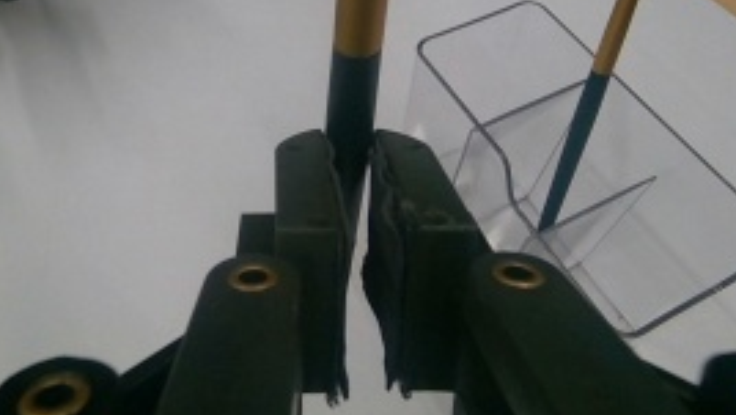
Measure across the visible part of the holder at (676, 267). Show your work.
True span ~ 14.5 cm
Edge pixels: (427, 37), (699, 297)
Apparent span = sqrt((699 - 427)**2 + (297 - 37)**2) = 376 px
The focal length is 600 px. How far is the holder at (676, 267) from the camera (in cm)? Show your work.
Distance = focal length * true span / apparent span = 600 * 14.5 / 376 = 23.1 cm
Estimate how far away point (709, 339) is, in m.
0.268
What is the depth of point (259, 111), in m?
0.351
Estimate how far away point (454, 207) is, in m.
0.079
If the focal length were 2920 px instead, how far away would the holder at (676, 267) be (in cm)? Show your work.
Distance = focal length * true span / apparent span = 2920 * 14.5 / 376 = 112.6 cm
